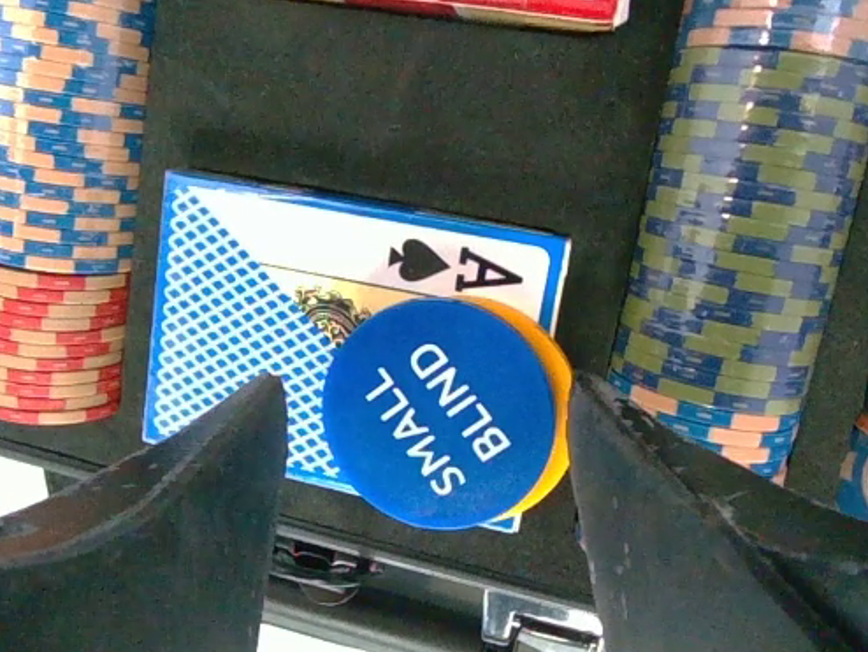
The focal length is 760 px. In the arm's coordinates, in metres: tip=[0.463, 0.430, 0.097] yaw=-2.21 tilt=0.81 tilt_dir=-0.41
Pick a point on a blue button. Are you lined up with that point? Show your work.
Blue button: at (440, 413)
Where the gripper would land, going straight down: (429, 381)
Gap right in the image ~ 0.002 m
Gap up in the image ~ -0.006 m
Image right, in the arm's axes = (cos(yaw), sin(yaw)) = (cos(-2.21), sin(-2.21)) = (-0.597, -0.803)
Image up, in the arm's axes = (-sin(yaw), cos(yaw)) = (0.803, -0.597)
Move = gap right * image right + gap up * image up = 0.002 * (-0.597, -0.803) + (-0.006) * (0.803, -0.597) = (-0.006, 0.002) m
Goal = tip + move = (0.463, 0.430) + (-0.006, 0.002) = (0.457, 0.432) m
Length of the move = sqrt((-0.006)**2 + 0.002**2) = 0.006 m
Lined up (within 0.02 m)? 0.006 < 0.02, so yes
